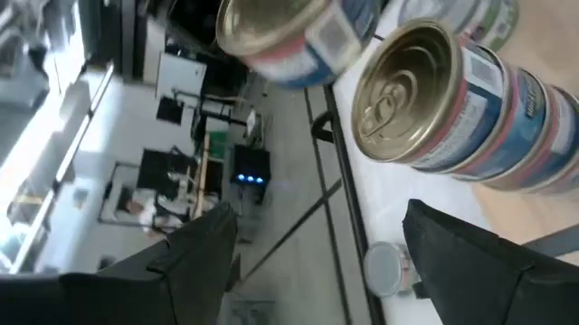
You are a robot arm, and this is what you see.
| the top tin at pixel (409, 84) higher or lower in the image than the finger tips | higher |
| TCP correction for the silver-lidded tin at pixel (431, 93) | right: 0.063 metres, up: 0.039 metres |
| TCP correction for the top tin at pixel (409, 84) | right: 0.058 metres, up: 0.042 metres |
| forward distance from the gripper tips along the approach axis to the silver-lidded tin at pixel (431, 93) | 0.062 metres |
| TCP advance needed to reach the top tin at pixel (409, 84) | 0.082 metres |
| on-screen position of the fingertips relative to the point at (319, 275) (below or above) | above |
